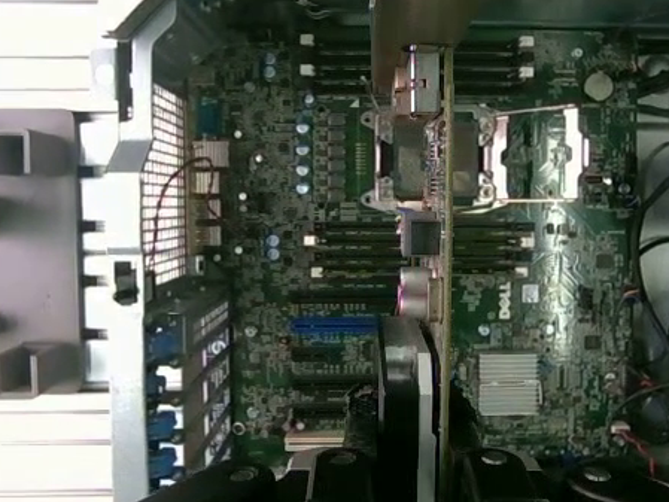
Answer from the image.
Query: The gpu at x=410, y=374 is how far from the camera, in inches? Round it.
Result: Approx. 5 inches
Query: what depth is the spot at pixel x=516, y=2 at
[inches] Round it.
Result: Approx. 14 inches
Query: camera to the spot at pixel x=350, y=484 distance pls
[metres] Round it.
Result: Approx. 0.10 metres
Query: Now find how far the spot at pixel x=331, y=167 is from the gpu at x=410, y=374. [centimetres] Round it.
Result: Approx. 29 centimetres
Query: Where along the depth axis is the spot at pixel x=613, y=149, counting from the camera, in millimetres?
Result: Approx. 393 millimetres
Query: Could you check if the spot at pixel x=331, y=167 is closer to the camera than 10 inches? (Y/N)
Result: N
